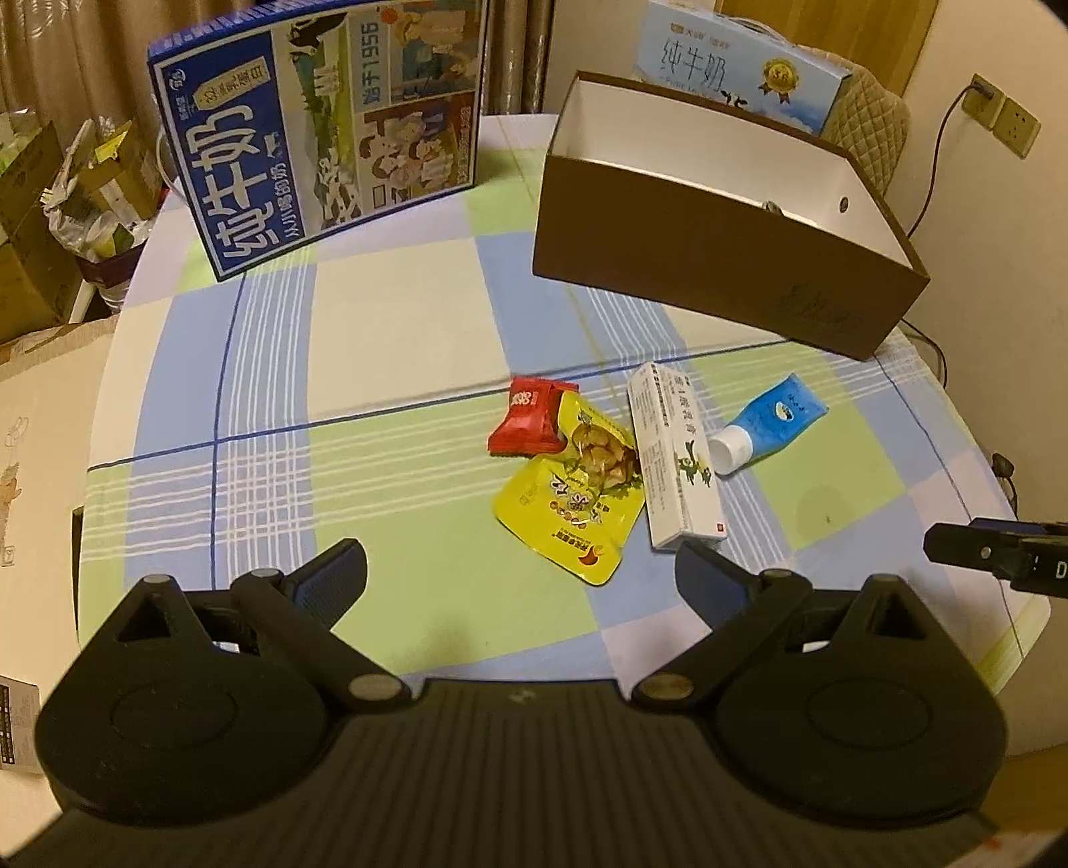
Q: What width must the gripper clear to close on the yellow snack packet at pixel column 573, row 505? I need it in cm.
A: 7.4 centimetres
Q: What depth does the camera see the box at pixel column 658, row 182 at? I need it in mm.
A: 315 millimetres
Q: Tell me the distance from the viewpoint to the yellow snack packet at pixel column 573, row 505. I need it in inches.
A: 11.6 inches
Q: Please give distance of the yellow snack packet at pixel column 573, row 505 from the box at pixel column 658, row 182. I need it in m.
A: 0.231 metres
